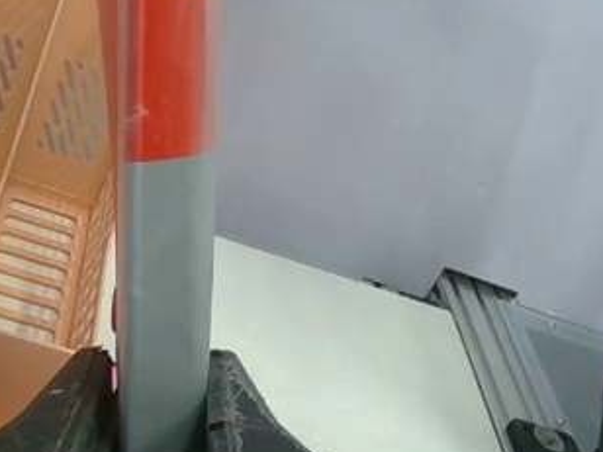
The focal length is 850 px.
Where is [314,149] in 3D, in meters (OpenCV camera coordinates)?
(0.009, -0.073, 0.829)

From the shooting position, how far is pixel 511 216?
2.977ft

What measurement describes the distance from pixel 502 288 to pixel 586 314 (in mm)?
112

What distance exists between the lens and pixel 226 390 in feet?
0.38

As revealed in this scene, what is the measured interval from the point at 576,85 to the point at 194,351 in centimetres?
78.3

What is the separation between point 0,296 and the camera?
607 mm

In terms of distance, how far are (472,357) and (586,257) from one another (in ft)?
0.65

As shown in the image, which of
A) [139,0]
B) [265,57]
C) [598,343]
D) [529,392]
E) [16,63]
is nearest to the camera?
[139,0]

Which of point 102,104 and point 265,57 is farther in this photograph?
point 265,57

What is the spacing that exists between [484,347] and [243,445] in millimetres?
796

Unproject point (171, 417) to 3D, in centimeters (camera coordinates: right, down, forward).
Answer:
(-1.7, 2.5, 11.0)

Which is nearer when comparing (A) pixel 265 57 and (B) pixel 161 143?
(B) pixel 161 143

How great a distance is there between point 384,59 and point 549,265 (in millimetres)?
319

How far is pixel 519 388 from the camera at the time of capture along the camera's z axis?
807 mm

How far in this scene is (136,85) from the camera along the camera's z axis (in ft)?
0.32

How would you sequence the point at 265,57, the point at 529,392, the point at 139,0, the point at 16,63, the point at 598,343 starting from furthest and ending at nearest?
the point at 598,343
the point at 529,392
the point at 265,57
the point at 16,63
the point at 139,0

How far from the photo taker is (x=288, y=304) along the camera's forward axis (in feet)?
2.52

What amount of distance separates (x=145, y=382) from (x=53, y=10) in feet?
1.88

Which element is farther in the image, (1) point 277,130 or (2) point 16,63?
(1) point 277,130

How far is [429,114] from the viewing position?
827 millimetres

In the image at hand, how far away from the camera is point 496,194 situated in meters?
0.89

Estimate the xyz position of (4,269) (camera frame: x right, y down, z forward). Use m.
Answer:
(-0.230, 0.033, 0.632)

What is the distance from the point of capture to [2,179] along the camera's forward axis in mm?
706
